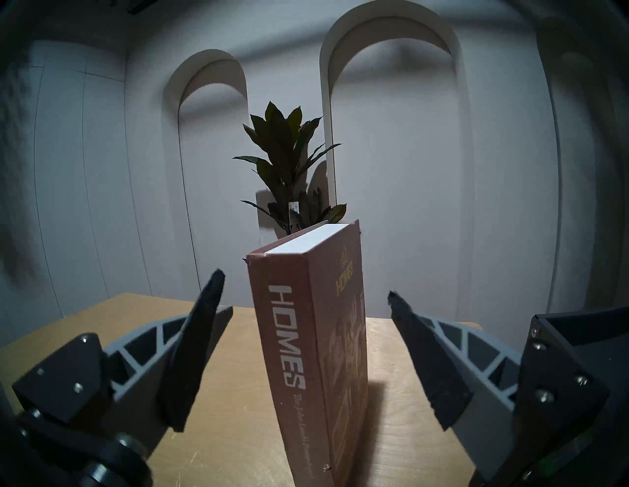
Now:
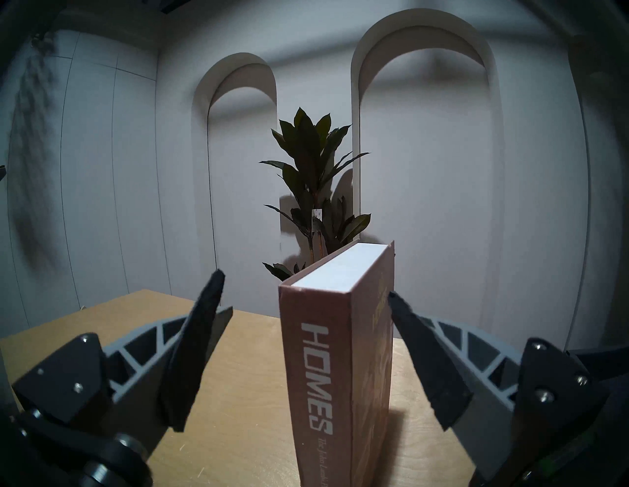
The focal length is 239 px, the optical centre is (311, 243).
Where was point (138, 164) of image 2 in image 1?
[110, 167]
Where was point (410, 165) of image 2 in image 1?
[382, 155]
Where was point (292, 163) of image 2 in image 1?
[266, 157]
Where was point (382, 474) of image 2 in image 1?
[366, 443]
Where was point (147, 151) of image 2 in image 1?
[118, 153]
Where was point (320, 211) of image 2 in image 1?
[296, 204]
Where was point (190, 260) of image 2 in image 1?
[169, 262]
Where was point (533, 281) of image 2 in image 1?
[506, 259]
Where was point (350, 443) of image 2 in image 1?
[322, 396]
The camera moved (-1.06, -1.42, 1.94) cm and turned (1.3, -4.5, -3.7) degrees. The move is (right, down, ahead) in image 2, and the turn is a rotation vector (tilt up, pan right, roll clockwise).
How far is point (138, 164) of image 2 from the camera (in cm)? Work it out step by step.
Same point in image 1: (110, 167)
Lens distortion: too large to triangulate
Estimated depth ≈ 177.4 cm
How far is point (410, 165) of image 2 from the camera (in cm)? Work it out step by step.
Same point in image 1: (382, 155)
Lens distortion: small
Corrected for the turn = (382, 155) rotated by (-1.3, 4.5, 3.7) degrees = (408, 164)
Disparity in x = 408 − 410 = -2 px, too small to triangulate
Estimated depth ≈ 141.2 cm
